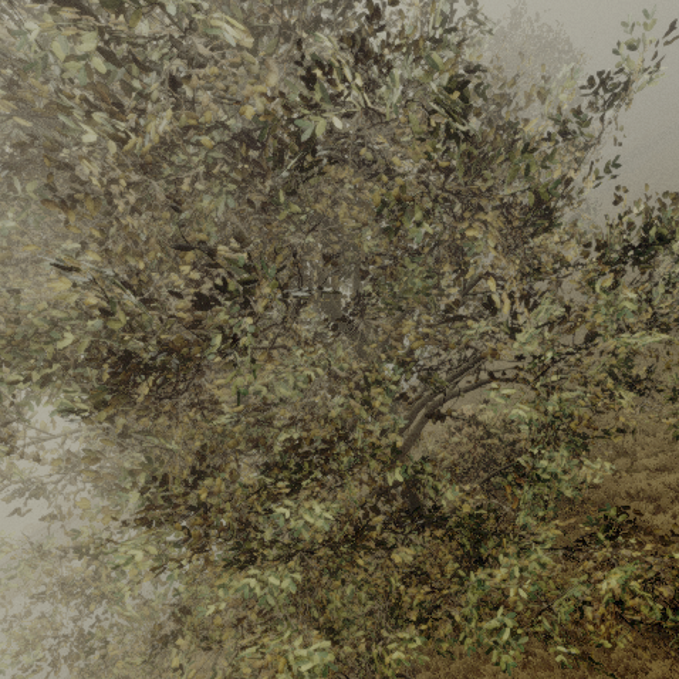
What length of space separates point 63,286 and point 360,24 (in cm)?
459

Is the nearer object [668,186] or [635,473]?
[635,473]

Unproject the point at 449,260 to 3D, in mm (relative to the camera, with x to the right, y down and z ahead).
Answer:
(1845, -1269, 7500)

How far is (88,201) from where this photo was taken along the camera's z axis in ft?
13.6

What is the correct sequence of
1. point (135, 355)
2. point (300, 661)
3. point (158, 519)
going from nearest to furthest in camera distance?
point (135, 355)
point (300, 661)
point (158, 519)

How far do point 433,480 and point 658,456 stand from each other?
971cm

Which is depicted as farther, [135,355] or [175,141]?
[175,141]

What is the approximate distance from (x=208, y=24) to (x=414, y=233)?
3.15 m

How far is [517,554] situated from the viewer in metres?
7.84

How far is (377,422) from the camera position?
943 cm

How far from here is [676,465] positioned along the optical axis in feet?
39.6

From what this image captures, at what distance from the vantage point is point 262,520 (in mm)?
6397

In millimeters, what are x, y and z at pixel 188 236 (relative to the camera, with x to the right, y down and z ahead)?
(-1493, -1006, 4779)

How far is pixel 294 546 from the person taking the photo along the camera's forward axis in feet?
18.2

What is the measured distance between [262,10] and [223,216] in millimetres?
2168

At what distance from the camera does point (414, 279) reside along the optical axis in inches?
270

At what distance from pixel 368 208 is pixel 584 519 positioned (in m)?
10.7

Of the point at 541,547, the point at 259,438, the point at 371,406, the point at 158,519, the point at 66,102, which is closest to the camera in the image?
the point at 66,102

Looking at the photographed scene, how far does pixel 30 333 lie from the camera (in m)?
4.95

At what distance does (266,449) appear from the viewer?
7.14 meters

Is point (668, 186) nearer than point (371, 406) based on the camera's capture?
No

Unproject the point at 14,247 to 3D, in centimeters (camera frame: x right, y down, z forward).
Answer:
(-482, -133, 733)
